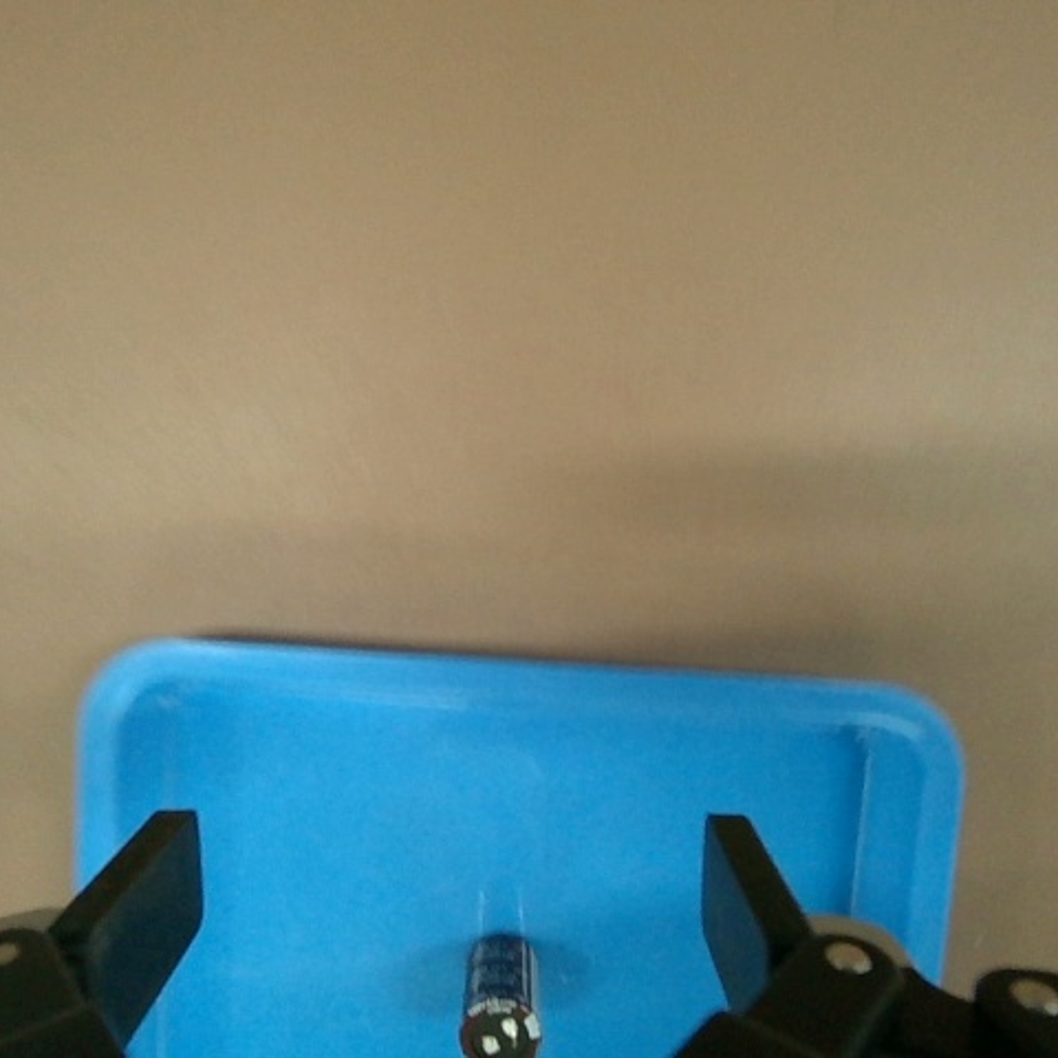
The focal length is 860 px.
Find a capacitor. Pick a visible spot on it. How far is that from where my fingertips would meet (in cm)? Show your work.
Where the fingertips would meet: pixel (451, 861), depth ≈ 16.4 cm
Capacitor: pixel (501, 1026), depth ≈ 31.0 cm
Ahead = object depth - fingertip depth = 31.0 - 16.4 = 14.6 cm
Right of the fingertips ≈ 0.9 cm
Down from the fingertips ≈ 11.6 cm
Distance = √(ahead² + right² + down²) = √(14.6² + 0.9² + 11.6²) = 18.7 cm
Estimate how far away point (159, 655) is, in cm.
32.0
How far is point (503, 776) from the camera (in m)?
0.350
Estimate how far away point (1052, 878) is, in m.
0.356
